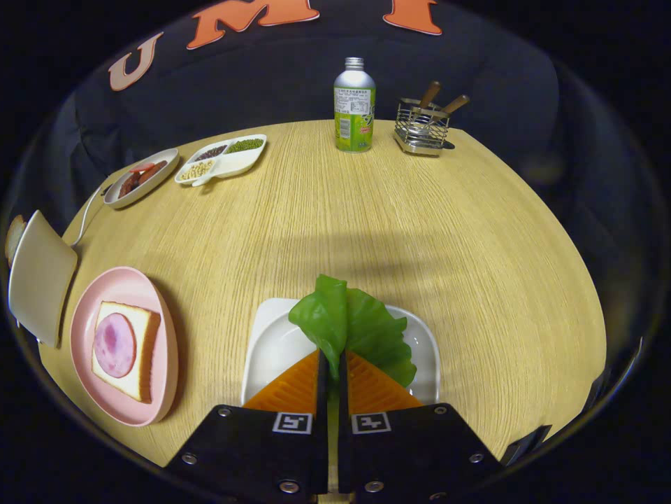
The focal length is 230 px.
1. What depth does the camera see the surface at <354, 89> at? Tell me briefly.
Roughly 23.6 centimeters from the viewpoint.
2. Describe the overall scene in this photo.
A gripper with orange fingers holds a green leaf over a white dish on a wooden table. Around the table are a pink plate with a slice of bread and a round pink slice on it, a divided white dish of small foods, another dish, a bottle and a wire holder with wooden-handled utensils. Dark fabric hangs behind the table, with large orange and pale letters on it.
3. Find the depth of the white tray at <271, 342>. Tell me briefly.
Around 16.1 centimeters.
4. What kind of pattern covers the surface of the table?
Light wood grain
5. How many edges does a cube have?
Twelve
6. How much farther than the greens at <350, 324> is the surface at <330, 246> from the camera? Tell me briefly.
It's 7.6 centimeters deeper.
